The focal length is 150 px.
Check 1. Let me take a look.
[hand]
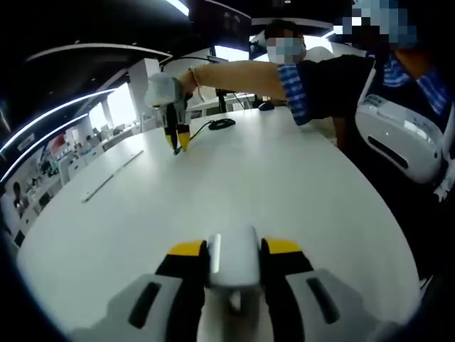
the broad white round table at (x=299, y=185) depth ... 7 inches.
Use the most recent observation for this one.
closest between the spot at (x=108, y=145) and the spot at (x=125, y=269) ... The spot at (x=125, y=269).
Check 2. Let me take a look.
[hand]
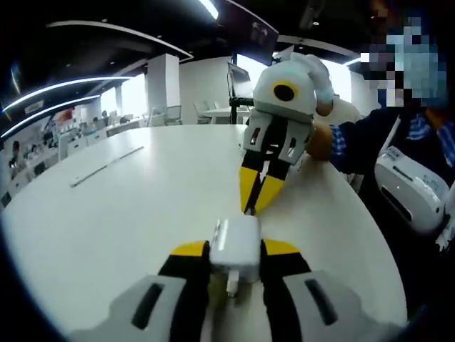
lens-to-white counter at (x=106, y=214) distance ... 6 inches.
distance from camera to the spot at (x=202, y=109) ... 111 inches.
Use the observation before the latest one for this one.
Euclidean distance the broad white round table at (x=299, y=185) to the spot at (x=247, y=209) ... 3 inches.
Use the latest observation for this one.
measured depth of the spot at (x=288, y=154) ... 6 inches.
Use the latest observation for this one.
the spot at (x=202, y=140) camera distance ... 20 inches.
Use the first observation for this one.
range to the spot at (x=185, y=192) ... 8 inches.
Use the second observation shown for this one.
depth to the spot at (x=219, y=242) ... 4 inches.
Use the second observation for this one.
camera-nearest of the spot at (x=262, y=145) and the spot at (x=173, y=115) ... The spot at (x=262, y=145).
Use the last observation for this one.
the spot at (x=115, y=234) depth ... 5 inches.
